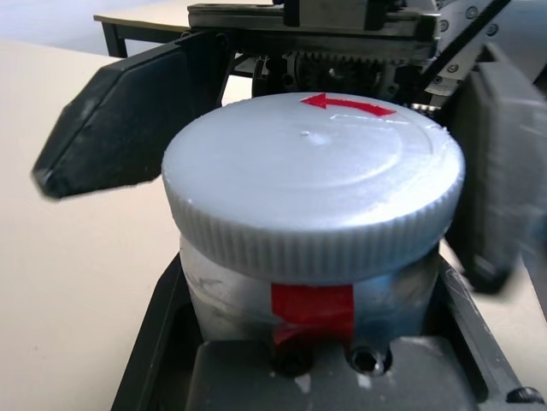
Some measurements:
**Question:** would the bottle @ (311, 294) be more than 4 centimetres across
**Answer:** yes

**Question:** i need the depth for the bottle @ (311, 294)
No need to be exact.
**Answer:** 6 centimetres

